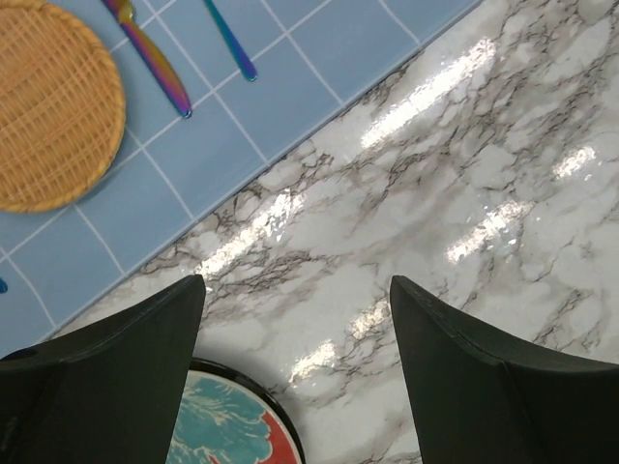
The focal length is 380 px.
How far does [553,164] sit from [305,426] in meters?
0.333

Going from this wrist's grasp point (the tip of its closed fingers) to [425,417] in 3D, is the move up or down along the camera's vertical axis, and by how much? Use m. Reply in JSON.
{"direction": "down", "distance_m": 0.033}

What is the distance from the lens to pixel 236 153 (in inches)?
13.20

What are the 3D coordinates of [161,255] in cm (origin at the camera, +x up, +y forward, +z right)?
(-1.7, 34.7, -13.9)

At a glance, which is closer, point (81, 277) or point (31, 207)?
point (31, 207)

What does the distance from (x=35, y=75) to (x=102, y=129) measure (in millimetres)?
74

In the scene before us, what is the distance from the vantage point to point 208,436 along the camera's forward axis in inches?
13.37

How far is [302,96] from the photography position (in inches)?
13.04

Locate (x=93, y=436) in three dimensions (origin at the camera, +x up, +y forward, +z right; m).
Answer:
(-0.041, 0.077, -0.045)

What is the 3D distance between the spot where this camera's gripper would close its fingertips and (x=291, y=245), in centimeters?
19.7

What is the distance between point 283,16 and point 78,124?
201 mm

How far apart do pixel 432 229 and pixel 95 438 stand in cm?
31.0

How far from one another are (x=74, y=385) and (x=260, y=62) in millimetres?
318

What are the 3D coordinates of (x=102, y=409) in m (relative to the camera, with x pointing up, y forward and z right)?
(-0.037, 0.079, -0.045)

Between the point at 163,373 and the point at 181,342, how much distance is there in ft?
0.051

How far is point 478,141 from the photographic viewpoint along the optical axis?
33.6cm

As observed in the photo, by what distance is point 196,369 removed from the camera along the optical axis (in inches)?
12.60

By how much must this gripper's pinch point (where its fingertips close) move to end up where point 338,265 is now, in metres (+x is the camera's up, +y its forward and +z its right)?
(-0.007, 0.197, 0.031)

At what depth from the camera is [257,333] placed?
13.85 inches

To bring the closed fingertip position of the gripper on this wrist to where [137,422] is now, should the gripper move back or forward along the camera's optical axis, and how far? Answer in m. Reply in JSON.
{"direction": "back", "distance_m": 0.054}

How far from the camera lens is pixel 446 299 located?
1.140 ft

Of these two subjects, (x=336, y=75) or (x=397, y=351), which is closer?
(x=336, y=75)

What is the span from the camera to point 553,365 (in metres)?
0.061

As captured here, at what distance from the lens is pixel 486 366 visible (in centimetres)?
6.9
